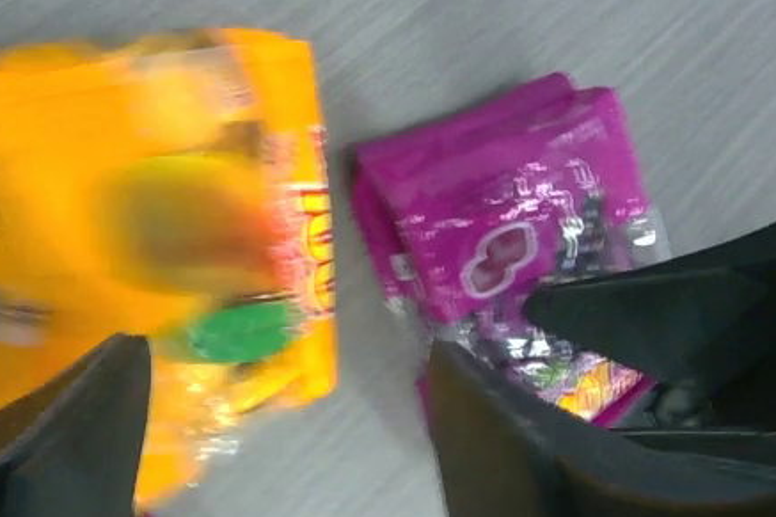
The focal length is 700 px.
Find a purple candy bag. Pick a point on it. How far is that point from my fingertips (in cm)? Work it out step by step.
Where the fingertips would meet: pixel (286, 345), depth: about 14.9 cm
Purple candy bag: pixel (496, 201), depth: about 30.4 cm
Forward = object depth - fingertip depth = 30.4 - 14.9 = 15.5 cm
Right of the fingertips: about 8.8 cm
Down from the fingertips: about -4.3 cm
Distance = sqrt(forward^2 + right^2 + down^2) = sqrt(15.5^2 + 8.8^2 + (-4.3)^2) = 18.3 cm
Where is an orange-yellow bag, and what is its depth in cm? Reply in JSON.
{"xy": [135, 189], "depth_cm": 19.7}
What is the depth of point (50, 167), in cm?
18.1
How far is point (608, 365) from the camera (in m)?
0.344
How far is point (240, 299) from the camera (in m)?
0.217
